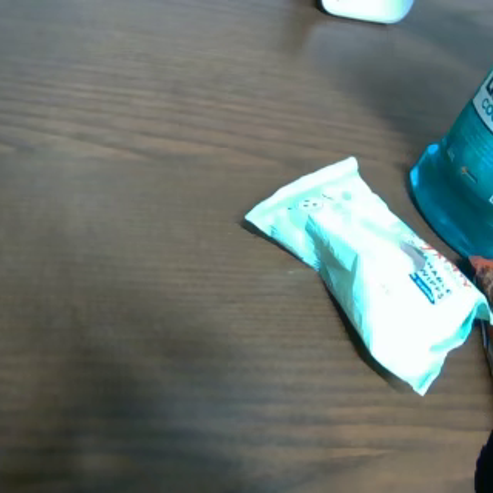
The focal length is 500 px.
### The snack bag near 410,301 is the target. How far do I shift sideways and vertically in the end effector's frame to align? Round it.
right by 8 centimeters and down by 4 centimeters

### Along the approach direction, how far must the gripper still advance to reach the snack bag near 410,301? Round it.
approx. 13 centimeters

